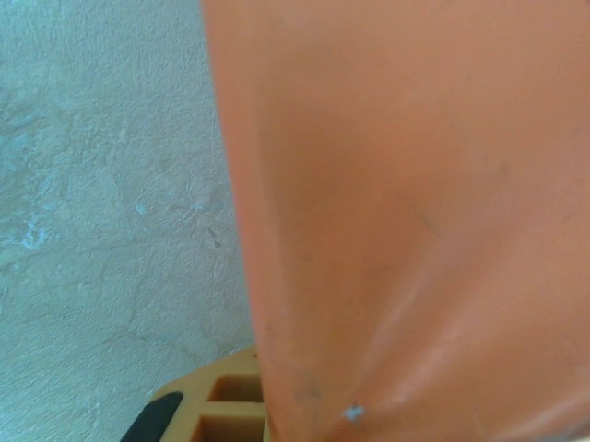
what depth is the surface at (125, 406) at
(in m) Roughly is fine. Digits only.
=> 0.10
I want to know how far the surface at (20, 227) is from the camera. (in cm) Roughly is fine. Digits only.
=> 10
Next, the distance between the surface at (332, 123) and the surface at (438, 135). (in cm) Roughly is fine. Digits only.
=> 3
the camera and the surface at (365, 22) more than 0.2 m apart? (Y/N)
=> N
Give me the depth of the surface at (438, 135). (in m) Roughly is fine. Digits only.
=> 0.10
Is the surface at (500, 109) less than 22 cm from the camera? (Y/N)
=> Y
